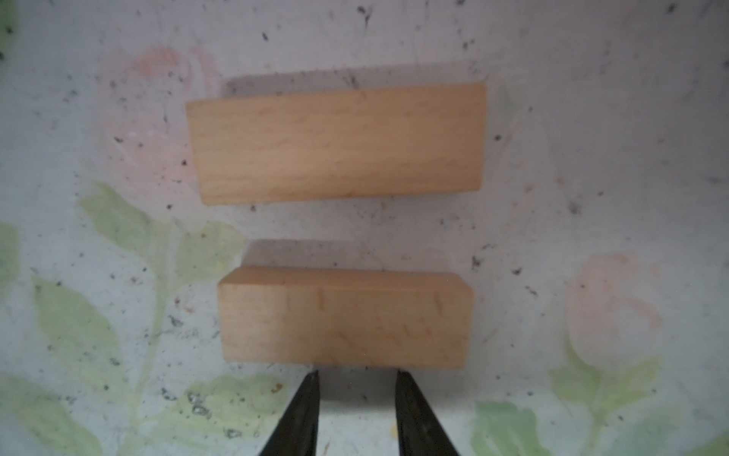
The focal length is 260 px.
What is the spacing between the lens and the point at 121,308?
91mm

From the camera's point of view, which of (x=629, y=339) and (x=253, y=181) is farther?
(x=629, y=339)

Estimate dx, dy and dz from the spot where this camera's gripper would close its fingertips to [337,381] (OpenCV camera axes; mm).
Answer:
(-6, -1, 3)

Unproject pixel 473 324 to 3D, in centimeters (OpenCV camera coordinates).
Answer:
(4.2, 2.8, 9.1)

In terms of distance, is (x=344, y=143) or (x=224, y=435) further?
(x=224, y=435)

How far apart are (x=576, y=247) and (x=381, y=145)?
74 mm

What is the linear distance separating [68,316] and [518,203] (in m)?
0.161

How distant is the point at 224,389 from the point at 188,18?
115mm

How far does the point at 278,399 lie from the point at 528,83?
131mm

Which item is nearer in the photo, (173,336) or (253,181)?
(253,181)

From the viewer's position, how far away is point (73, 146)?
80 millimetres

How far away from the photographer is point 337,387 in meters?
0.098

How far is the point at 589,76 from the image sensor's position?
7.4 cm

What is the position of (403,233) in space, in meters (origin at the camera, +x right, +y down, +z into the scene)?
(0.015, -0.002, 0.083)

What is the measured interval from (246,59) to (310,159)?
0.121 ft

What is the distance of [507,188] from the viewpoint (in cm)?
8.1

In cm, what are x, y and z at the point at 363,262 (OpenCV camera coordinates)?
(0.2, 0.6, 8.5)

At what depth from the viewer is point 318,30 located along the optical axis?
7.2cm

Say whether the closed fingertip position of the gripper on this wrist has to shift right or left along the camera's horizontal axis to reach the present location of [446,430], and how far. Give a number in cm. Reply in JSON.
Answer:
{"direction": "right", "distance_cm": 3.6}

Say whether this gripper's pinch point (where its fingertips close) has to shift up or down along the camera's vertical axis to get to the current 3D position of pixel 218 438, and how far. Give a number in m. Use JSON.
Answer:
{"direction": "down", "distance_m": 0.024}

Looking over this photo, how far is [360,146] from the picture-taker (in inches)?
2.55

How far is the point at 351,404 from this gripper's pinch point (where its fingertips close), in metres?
0.010

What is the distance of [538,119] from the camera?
7.7 centimetres

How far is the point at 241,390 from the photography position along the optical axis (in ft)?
0.322

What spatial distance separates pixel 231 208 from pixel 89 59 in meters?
0.055
